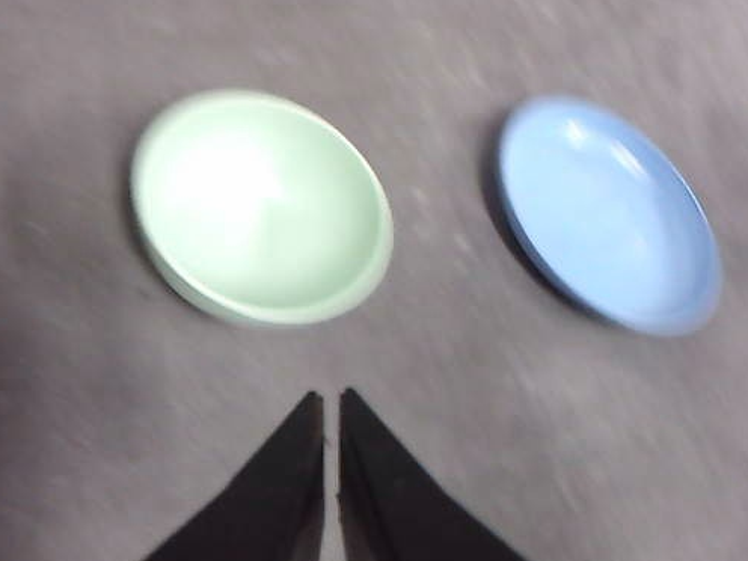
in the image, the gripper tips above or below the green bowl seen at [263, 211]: below
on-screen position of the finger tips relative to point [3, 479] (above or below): above
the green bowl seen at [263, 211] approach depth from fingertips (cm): 28.0
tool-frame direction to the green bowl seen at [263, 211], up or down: down
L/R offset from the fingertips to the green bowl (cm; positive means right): -4.2
